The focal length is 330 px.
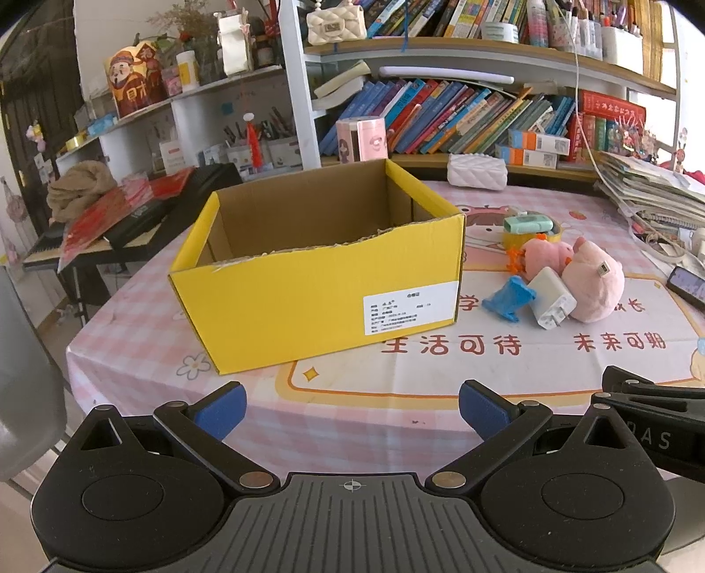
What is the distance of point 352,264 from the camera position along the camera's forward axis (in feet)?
0.816

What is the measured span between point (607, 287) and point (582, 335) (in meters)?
0.058

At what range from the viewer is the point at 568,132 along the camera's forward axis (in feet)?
1.913

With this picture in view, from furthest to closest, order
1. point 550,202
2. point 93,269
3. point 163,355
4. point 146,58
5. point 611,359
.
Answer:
point 93,269 > point 146,58 > point 550,202 > point 163,355 > point 611,359

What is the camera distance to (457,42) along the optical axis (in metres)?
0.482

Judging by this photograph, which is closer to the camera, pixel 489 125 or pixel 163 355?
pixel 163 355

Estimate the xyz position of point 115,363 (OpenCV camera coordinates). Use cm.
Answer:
(-28.4, 7.1, 31.2)

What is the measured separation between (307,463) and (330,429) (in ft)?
0.249

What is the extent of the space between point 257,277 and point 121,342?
258mm

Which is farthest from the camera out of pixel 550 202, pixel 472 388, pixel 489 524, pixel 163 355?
pixel 550 202

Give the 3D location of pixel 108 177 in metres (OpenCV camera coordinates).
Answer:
(-0.855, -0.440, 0.843)

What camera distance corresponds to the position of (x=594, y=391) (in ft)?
0.732

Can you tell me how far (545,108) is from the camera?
568mm

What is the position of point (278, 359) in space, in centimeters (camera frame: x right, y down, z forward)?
(-6.9, 5.1, 29.1)

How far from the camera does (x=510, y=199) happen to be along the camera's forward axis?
56.0 cm

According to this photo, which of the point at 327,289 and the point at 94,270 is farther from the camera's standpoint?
the point at 94,270

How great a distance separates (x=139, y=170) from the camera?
99.2 cm

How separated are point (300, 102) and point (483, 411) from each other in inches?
28.02

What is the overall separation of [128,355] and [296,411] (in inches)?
9.18

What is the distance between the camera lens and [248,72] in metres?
0.612

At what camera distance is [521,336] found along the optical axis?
0.946ft

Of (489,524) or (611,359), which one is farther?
(611,359)

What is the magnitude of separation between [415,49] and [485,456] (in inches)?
32.28
